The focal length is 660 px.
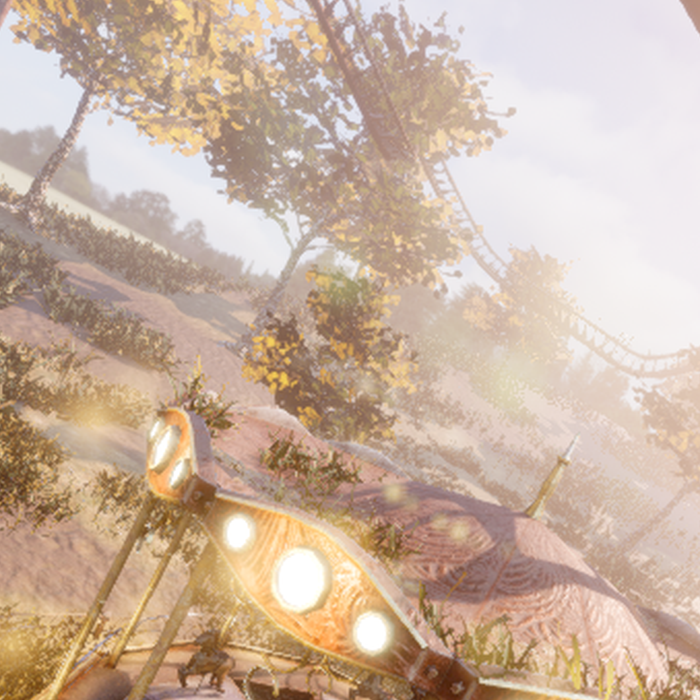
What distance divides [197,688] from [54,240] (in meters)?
37.7

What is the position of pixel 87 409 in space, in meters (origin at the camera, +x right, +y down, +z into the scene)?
(-7.63, 1.98, 20.40)

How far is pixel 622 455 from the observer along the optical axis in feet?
194

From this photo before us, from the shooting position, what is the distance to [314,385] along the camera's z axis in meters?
20.0

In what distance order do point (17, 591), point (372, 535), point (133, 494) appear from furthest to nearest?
point (133, 494)
point (17, 591)
point (372, 535)

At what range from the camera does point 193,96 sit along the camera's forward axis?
4033cm

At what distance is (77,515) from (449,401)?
39.4 meters

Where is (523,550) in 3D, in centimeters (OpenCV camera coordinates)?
(165, 191, 589)

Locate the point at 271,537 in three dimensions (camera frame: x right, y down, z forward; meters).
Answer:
(-0.48, 1.19, 4.05)

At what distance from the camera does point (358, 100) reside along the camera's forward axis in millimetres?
32553

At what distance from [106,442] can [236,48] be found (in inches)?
1130

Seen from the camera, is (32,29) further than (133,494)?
Yes

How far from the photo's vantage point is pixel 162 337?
3256 centimetres

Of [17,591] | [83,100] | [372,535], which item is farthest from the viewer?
[83,100]

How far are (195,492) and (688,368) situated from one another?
4860cm

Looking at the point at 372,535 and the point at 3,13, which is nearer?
the point at 372,535

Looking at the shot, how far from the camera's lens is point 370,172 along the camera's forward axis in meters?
54.2

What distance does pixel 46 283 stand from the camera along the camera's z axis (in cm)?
3164

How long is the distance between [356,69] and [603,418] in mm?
55726

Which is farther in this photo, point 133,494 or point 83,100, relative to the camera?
point 83,100

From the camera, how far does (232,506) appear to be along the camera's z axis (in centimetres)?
427

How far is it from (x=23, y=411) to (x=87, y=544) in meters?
6.58

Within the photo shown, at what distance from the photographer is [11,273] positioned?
101 feet
